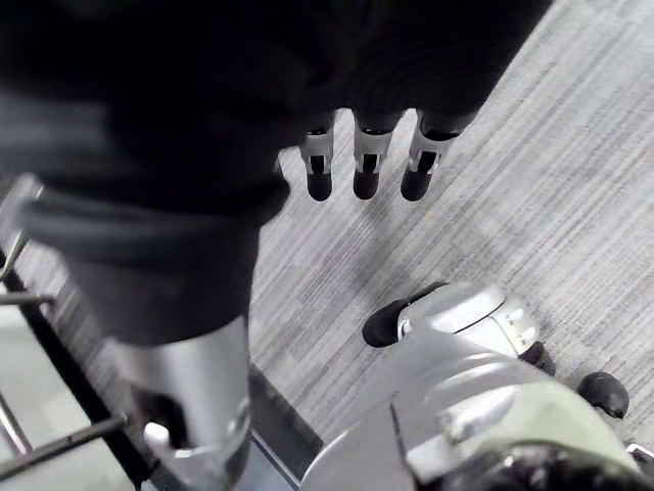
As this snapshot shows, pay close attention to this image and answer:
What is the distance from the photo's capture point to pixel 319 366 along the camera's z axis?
649 millimetres

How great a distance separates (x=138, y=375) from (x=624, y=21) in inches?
32.68

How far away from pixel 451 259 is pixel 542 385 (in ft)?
1.64

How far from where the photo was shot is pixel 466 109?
0.330ft

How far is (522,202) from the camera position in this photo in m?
0.55

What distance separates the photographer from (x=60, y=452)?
0.63m

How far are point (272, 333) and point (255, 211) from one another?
651 mm

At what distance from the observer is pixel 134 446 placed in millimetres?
760

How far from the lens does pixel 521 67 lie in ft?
1.83

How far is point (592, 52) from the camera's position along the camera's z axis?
52.1 centimetres

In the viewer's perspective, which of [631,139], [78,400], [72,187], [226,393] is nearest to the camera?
[72,187]

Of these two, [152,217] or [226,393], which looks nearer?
[152,217]

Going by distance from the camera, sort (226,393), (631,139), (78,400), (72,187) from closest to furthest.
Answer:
(72,187)
(226,393)
(631,139)
(78,400)

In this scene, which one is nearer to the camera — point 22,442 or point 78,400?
point 22,442

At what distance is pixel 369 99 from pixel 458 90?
27mm

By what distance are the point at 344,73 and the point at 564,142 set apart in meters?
0.65

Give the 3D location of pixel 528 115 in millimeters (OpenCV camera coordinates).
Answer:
(376, -254, 552)

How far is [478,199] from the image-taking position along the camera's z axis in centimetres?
57.4

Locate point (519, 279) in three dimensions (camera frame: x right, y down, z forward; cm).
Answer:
(35.8, 4.1, 55.0)

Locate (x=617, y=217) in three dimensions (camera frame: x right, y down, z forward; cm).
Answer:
(49.8, -6.6, 51.0)

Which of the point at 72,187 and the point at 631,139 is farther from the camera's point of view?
the point at 631,139

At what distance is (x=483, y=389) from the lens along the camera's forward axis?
0.12m

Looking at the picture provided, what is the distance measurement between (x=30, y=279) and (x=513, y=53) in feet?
4.00
